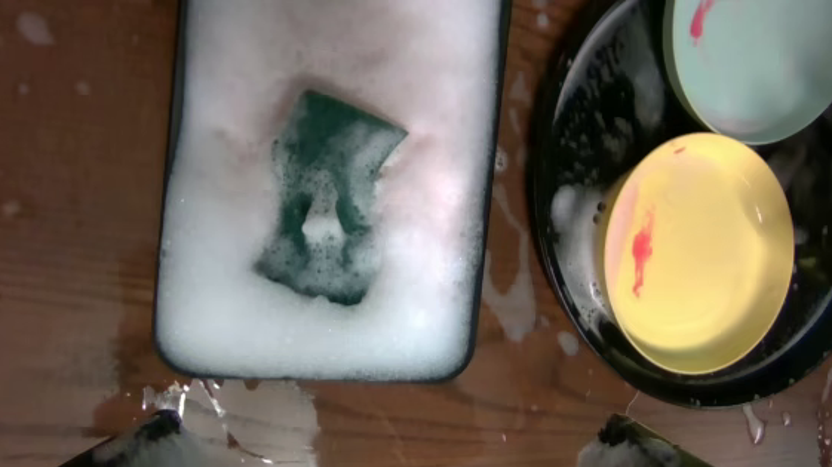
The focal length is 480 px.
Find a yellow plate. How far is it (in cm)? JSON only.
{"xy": [700, 232], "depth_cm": 38.7}
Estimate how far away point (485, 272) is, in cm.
34.5
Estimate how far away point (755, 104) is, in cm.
38.6
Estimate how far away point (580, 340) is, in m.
0.371
